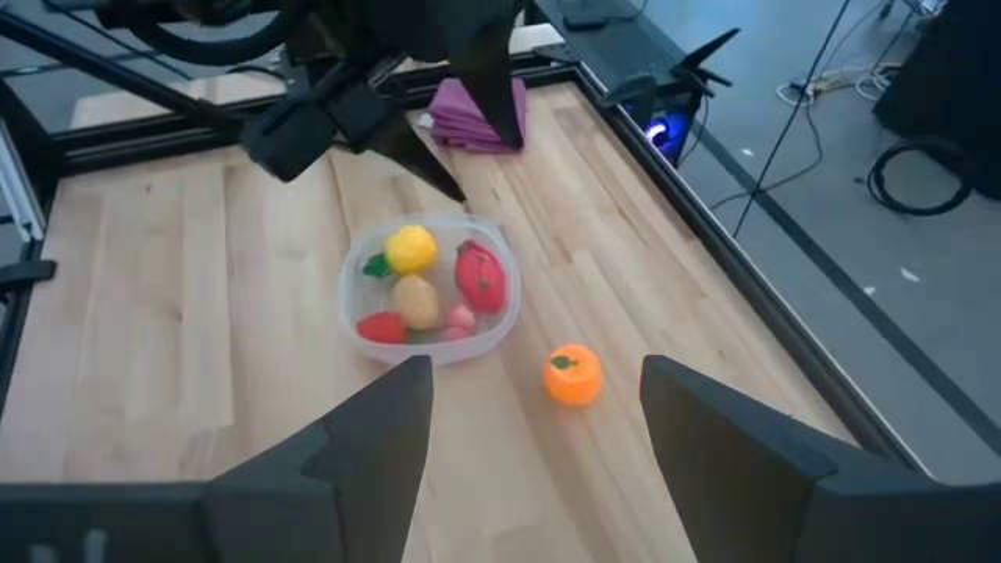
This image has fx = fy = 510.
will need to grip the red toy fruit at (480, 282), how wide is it approximately 4.9 cm
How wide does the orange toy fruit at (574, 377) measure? approximately 5.1 cm
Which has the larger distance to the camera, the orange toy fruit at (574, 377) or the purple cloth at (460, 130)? the purple cloth
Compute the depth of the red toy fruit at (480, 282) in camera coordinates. approximately 50.5 cm
